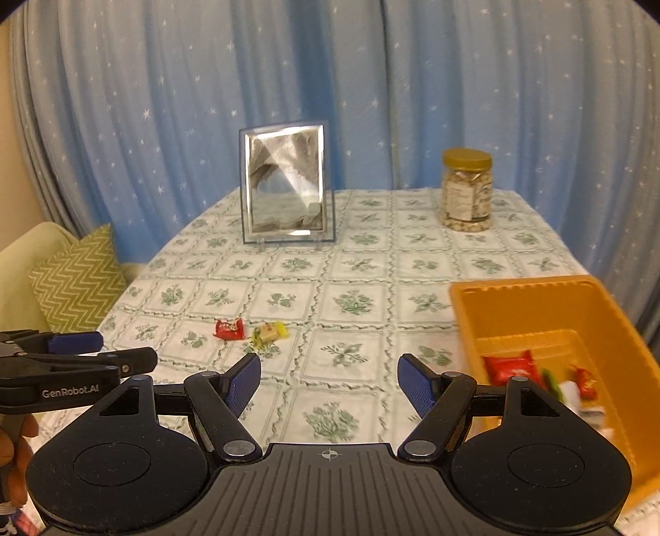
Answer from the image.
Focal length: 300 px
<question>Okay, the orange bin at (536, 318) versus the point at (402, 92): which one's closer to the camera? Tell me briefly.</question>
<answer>That's the orange bin at (536, 318).</answer>
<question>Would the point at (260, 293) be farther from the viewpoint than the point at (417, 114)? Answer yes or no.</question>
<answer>no</answer>
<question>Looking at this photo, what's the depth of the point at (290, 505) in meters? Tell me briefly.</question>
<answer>Somewhere near 0.042 m.</answer>
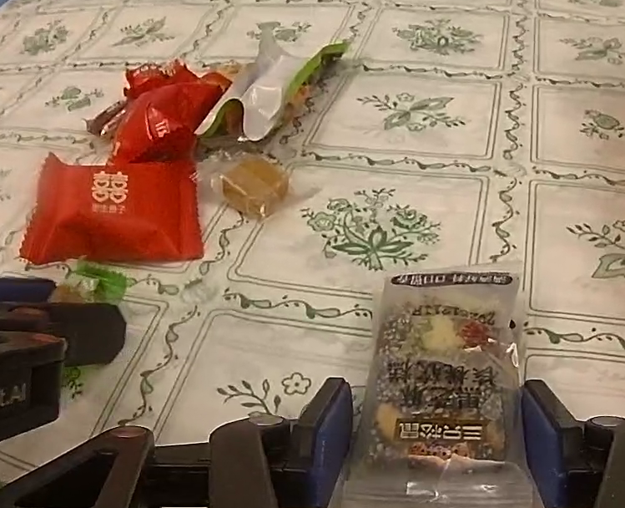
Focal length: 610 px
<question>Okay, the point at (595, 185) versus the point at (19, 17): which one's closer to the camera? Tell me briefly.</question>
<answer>That's the point at (595, 185).</answer>
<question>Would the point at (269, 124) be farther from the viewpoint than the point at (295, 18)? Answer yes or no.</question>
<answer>no</answer>
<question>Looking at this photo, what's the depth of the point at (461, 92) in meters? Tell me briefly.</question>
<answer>Somewhere near 0.302 m.</answer>
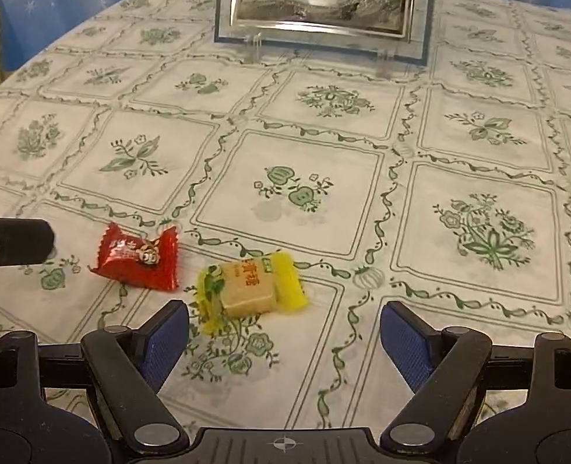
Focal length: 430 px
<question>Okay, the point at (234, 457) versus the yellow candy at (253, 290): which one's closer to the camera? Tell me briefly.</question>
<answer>That's the point at (234, 457).</answer>
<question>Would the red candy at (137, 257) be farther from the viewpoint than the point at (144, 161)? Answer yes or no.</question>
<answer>no</answer>
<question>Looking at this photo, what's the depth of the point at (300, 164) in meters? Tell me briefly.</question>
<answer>Somewhere near 0.237 m.</answer>
